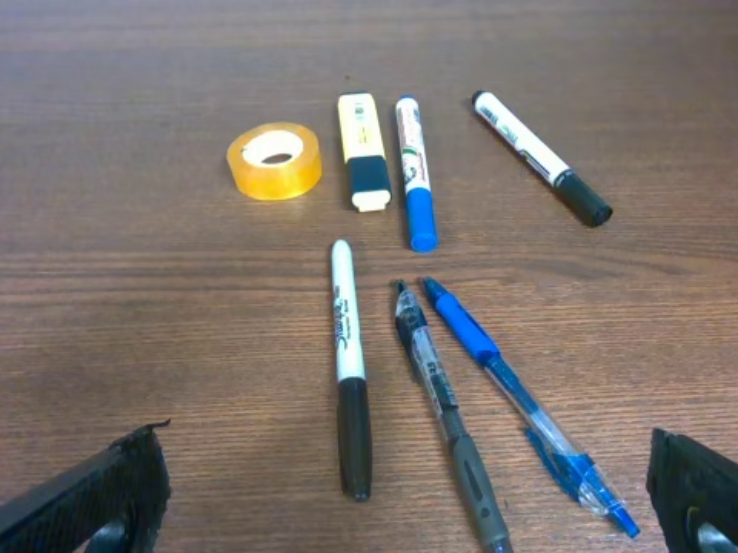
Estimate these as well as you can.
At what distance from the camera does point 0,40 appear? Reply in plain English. That's 0.452 m.
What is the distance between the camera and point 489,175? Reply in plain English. I'd say 0.317 m.
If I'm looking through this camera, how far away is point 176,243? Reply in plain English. Its depth is about 0.291 m.
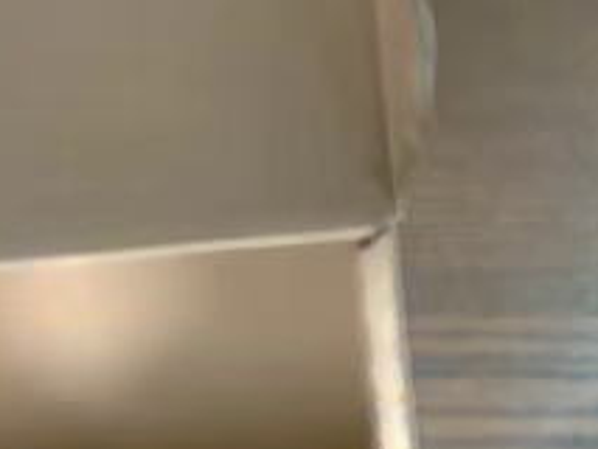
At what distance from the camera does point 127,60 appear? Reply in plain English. That's 0.159 m.
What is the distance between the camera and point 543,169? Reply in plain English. I'd say 0.226 m.
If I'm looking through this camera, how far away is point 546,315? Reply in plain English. Its depth is about 0.235 m.
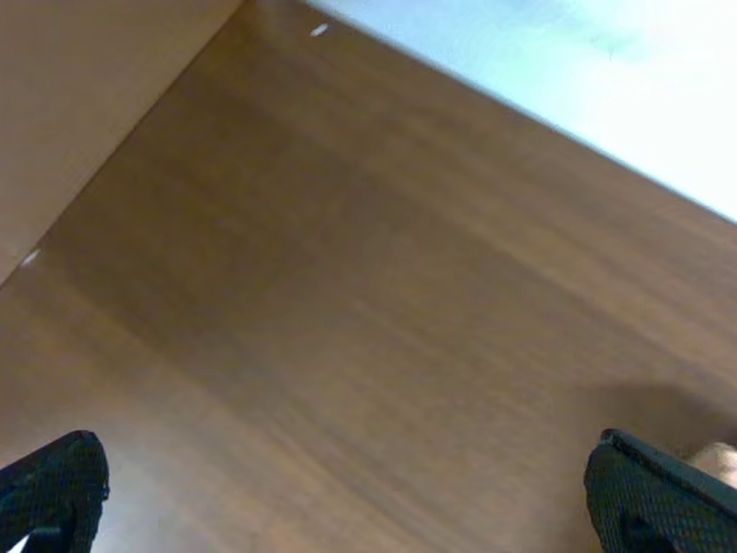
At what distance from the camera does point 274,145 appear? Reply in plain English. That's 0.548 m.
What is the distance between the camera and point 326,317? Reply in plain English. I'd say 0.492 m.
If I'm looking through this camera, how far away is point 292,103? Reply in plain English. Its depth is about 0.562 m.
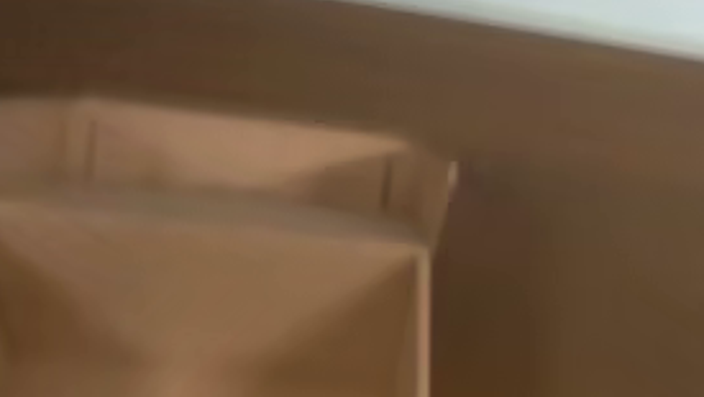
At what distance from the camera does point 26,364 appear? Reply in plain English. That's 0.414 m.
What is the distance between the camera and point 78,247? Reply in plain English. I'd say 0.358 m.
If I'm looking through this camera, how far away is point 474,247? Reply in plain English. Its depth is about 0.482 m.
